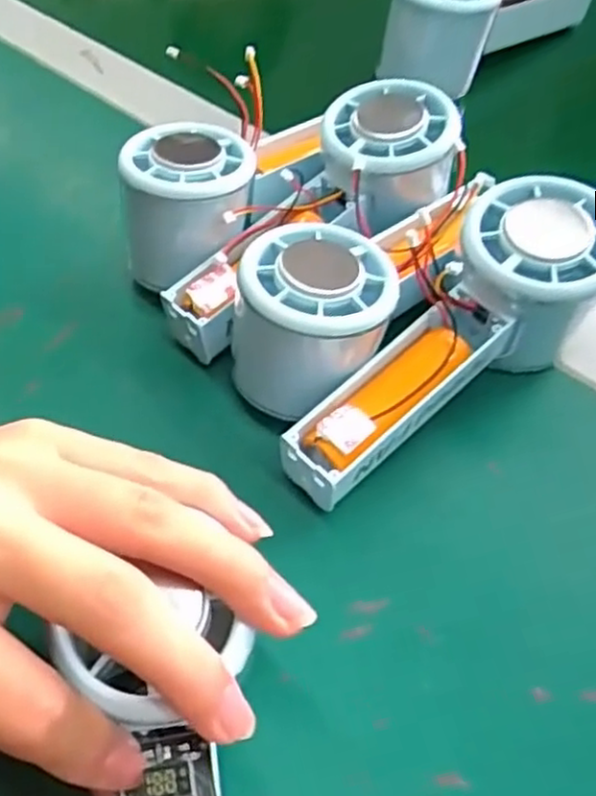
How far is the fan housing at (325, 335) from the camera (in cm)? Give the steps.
Edge pixels: (298, 223), (298, 421)
True span ≈ 7.6 cm
Span in the image = 421 - 223 = 198 px
Focal length ≈ 730 px
Depth = focal length * true span / span in the image = 730 * 7.6 / 198 = 28.0 cm
